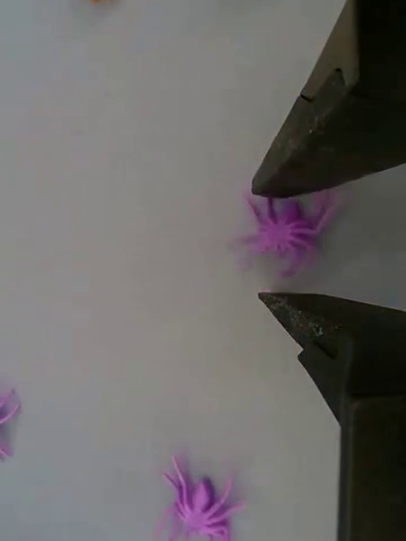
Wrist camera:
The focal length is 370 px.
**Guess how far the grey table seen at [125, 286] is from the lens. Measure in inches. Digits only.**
5.0

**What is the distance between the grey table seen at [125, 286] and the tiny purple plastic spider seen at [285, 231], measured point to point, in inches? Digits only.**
2.3

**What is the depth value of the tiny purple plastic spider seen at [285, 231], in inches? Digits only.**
4.2

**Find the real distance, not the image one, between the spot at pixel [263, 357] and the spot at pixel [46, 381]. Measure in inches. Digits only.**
3.4

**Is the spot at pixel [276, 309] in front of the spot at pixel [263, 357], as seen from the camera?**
Yes.

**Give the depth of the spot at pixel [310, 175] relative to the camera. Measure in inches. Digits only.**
3.5

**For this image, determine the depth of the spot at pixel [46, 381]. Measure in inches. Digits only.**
5.5

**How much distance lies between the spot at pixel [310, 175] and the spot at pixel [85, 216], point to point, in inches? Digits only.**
3.4

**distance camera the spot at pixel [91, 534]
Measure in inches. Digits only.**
5.0

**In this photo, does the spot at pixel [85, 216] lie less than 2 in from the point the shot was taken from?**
No.

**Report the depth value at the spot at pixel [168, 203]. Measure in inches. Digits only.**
4.9

